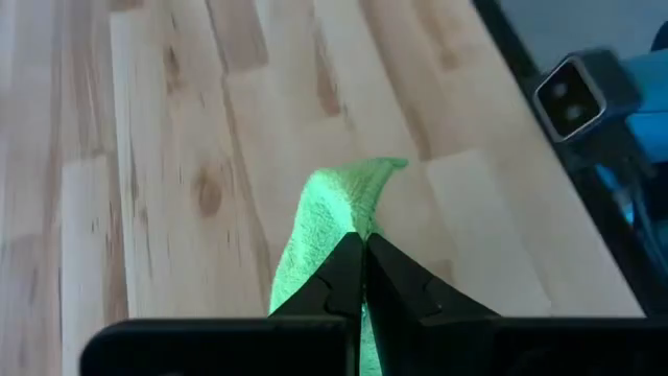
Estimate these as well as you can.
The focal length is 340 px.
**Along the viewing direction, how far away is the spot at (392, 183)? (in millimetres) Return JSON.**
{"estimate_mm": 239}

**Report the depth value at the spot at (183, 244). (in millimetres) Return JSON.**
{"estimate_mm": 231}

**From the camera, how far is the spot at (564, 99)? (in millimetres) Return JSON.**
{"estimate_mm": 219}

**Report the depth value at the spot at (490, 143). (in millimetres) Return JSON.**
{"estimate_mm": 246}

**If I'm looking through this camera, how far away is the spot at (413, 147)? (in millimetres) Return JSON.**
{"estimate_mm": 248}

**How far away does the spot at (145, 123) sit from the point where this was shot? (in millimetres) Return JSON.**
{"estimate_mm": 265}

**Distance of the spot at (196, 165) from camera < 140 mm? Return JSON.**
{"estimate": false}

